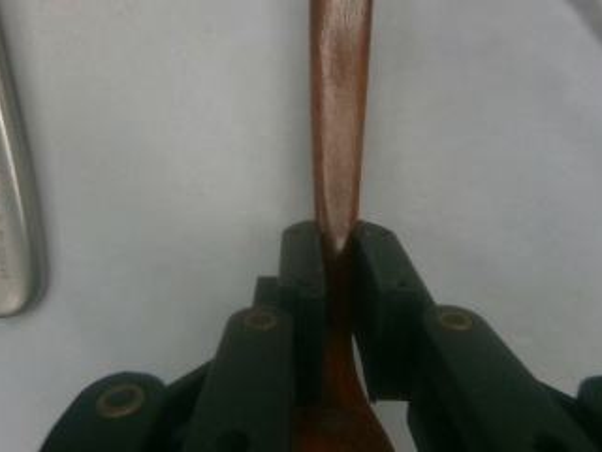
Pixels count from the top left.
Question: Find the distance between the wooden spoon @ x=337, y=121 and the camera. In cm, please. Digits only.
Answer: 8.8

Question: Range to the spot at pixel x=196, y=80 (cm)? Digits only.
Answer: 12.0

Question: Give me the range from the camera to the spot at pixel x=95, y=266. In cm, please. Digits only.
Answer: 12.0

Question: What's the camera depth reading for the spot at pixel x=546, y=55 (cm)? Digits only.
Answer: 12.2

Question: what is distance of the spot at pixel x=412, y=347 to the camera
In cm, please. Digits only.
Answer: 7.2

Question: Please report the distance between the lens and the spot at pixel x=108, y=347. In cm, please. Digits only.
Answer: 12.0

Question: depth of the spot at pixel x=10, y=70
In cm, please. Digits only.
Answer: 11.6

Question: Tell me the distance from the viewpoint to the spot at pixel x=249, y=117. In cm, please. Digits only.
Answer: 12.0

